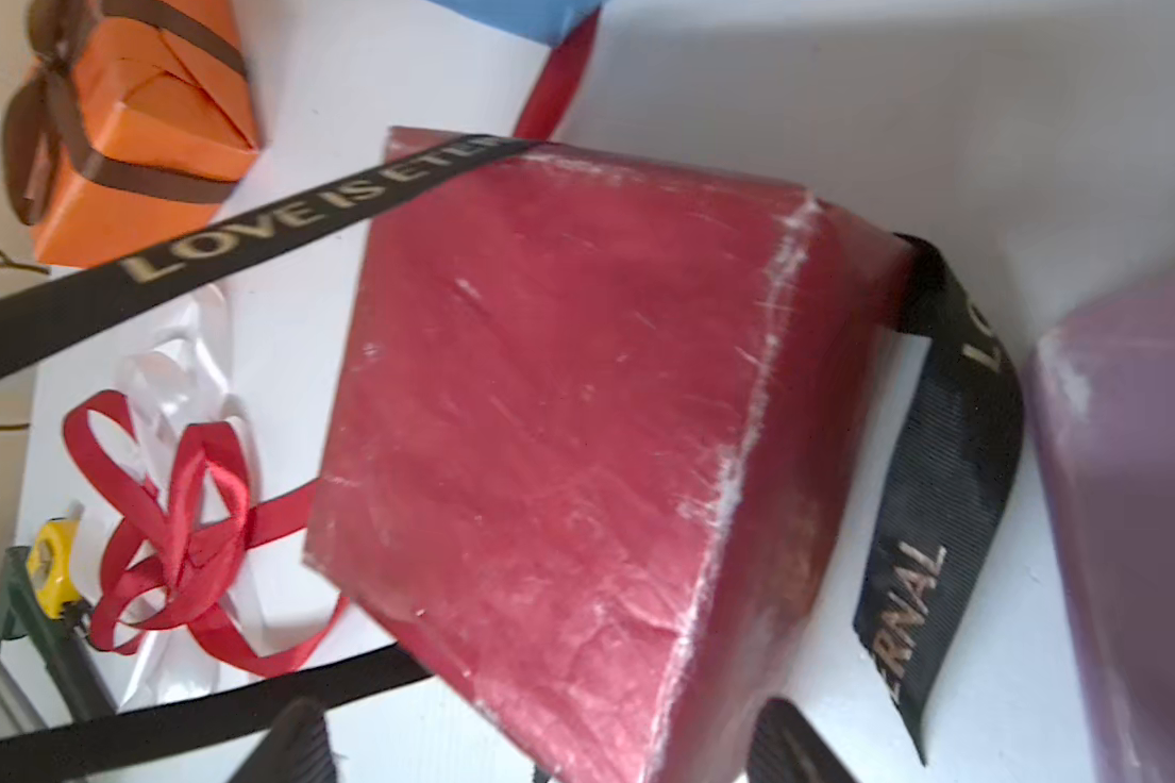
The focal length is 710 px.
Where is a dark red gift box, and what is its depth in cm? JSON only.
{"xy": [614, 338], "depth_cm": 15.9}
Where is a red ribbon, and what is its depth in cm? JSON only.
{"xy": [196, 560], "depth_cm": 42.2}
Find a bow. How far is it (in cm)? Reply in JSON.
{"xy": [39, 126], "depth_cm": 41.5}
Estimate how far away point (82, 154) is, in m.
0.386
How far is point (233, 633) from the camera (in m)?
0.384
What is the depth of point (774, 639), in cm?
17.9
